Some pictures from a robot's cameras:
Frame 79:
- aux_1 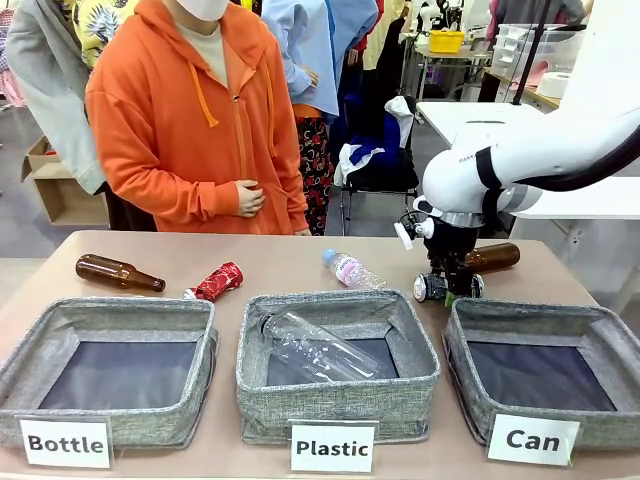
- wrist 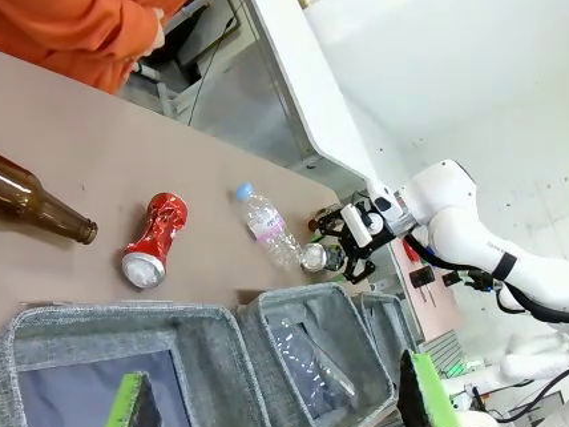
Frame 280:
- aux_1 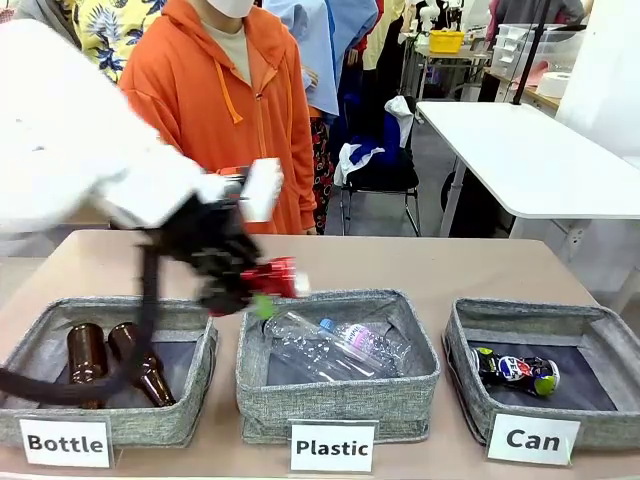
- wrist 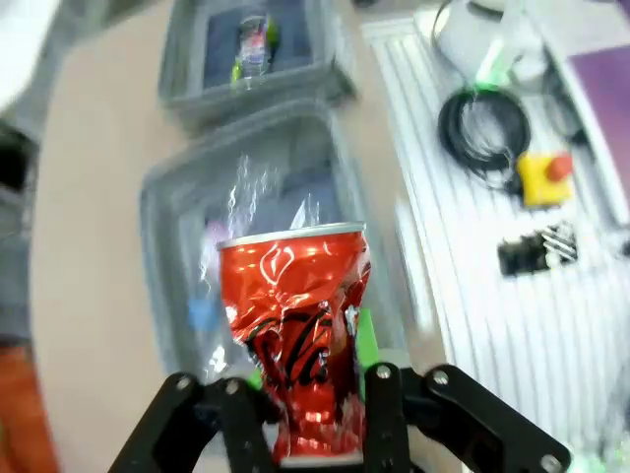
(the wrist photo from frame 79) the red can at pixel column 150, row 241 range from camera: 1.8 feet.
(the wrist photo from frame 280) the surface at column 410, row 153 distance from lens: 1.8 feet.
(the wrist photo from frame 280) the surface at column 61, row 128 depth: 1.7 feet.
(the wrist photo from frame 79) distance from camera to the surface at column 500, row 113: 11.4 feet.
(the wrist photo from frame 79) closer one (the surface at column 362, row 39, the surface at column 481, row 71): The surface at column 362, row 39.
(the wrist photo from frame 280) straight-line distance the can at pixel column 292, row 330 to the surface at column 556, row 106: 2.2 feet.
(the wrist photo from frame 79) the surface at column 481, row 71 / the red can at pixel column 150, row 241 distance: 10.2 feet.
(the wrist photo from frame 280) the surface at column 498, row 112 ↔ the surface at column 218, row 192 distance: 1.5 feet.
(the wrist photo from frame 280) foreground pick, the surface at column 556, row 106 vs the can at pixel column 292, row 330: The can at pixel column 292, row 330.
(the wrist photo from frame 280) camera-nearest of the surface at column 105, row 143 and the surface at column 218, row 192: The surface at column 218, row 192.
